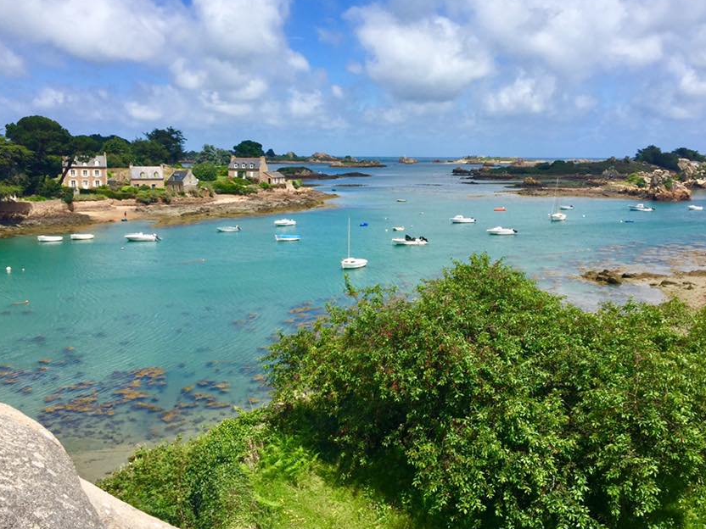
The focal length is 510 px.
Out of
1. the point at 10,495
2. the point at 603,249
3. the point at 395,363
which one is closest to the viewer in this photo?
the point at 10,495

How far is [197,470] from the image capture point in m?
14.5

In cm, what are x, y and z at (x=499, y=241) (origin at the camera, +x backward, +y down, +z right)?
(-6621, -304, 1922)

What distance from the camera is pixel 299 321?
35.3 m

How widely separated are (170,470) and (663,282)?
42.3 meters

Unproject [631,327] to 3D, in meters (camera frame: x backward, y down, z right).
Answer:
(-15.79, 2.00, 8.81)

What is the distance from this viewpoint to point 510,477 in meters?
11.0

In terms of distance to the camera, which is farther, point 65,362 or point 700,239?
point 700,239

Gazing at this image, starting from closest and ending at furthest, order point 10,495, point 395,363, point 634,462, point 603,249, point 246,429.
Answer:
point 10,495 < point 634,462 < point 395,363 < point 246,429 < point 603,249

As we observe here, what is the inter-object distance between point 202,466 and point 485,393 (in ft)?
26.8

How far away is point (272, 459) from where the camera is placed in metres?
16.1

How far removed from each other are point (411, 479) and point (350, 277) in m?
34.6

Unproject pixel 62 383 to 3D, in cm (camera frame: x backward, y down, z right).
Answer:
(-2631, 603, -1465)

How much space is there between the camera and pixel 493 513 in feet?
41.0

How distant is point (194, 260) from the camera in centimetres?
5589

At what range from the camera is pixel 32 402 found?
24.3 meters

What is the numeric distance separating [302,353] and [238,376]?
9348 millimetres

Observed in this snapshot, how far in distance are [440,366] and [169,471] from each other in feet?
27.1

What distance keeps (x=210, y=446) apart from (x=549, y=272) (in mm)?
40726

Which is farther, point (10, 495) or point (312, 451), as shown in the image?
point (312, 451)

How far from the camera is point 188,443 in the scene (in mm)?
17466

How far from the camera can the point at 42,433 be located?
8.42 metres

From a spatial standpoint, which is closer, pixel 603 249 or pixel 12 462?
pixel 12 462
